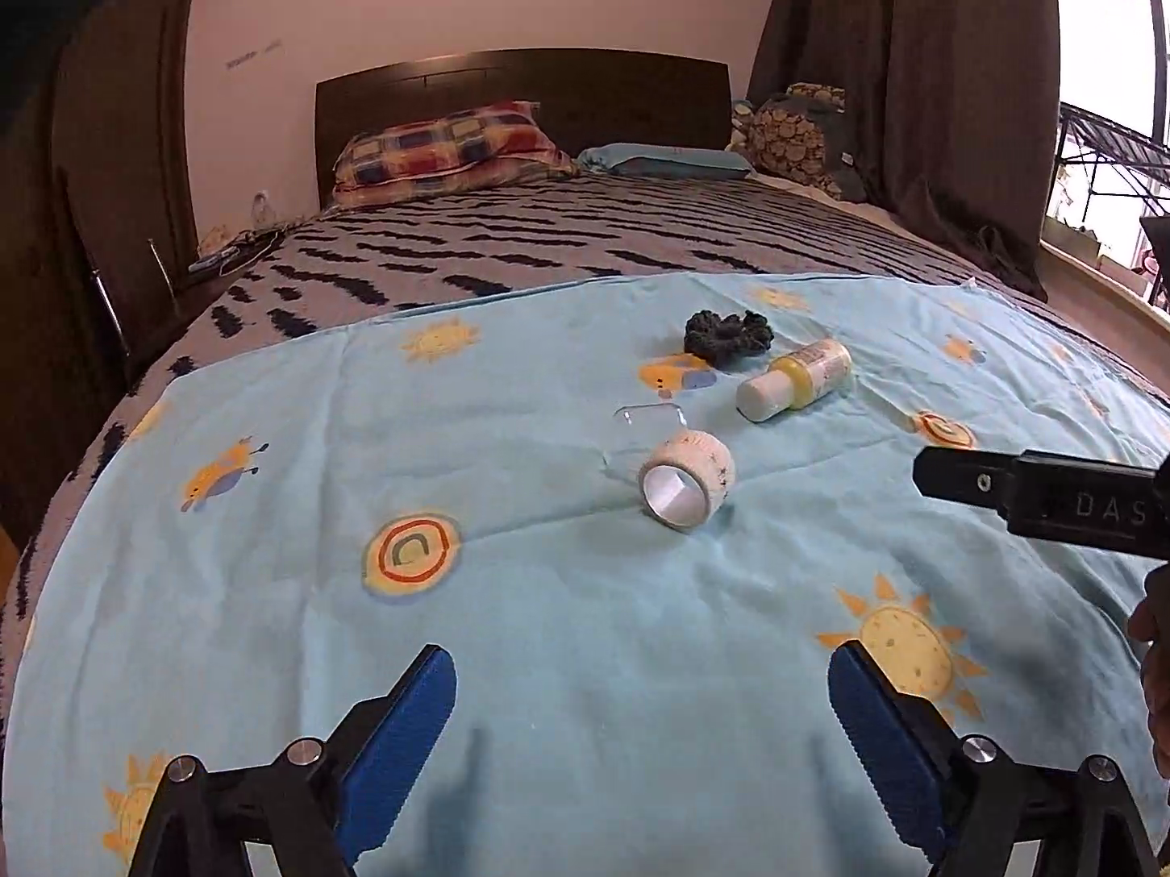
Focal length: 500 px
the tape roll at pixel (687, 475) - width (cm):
3.9
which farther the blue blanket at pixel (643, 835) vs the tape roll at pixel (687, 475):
tape roll
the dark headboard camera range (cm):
123.3
